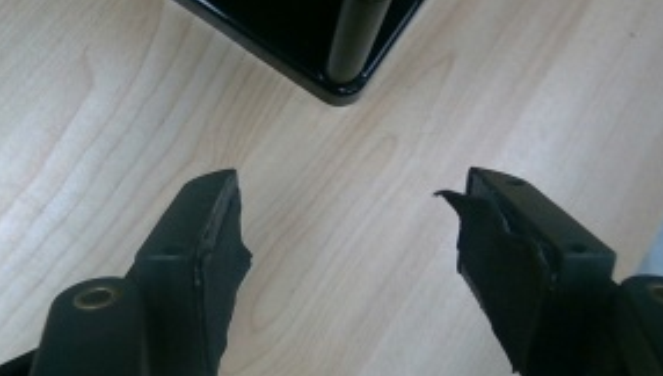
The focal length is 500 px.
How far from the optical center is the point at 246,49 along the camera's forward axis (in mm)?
228

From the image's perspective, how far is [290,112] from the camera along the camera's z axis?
8.86 inches

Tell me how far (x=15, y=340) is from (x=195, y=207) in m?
0.154

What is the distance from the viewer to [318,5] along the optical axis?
0.225 metres

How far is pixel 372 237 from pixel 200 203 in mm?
132

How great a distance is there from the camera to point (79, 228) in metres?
0.205

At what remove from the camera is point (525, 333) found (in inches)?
3.31

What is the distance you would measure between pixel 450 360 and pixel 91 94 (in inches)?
7.57

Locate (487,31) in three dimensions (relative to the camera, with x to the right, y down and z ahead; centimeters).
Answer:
(7.4, -7.4, 24.5)

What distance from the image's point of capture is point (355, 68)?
20.7cm

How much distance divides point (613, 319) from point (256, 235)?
0.517 feet

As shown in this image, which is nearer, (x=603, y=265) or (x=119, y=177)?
(x=603, y=265)

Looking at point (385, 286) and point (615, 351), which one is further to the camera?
point (385, 286)

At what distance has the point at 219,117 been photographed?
8.69 inches

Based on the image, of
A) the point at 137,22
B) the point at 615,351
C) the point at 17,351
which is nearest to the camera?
the point at 615,351

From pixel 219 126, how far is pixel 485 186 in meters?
0.143

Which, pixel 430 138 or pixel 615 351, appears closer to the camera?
pixel 615 351

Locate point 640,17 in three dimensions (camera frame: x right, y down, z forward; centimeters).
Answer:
(15.3, -8.4, 25.6)

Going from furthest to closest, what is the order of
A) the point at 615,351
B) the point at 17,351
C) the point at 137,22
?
the point at 137,22 > the point at 17,351 > the point at 615,351

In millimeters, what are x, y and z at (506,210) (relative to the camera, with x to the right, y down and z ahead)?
(33, 4, 96)

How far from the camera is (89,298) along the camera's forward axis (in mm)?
73

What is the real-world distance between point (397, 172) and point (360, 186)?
0.059 ft

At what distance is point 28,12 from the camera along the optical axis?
219mm
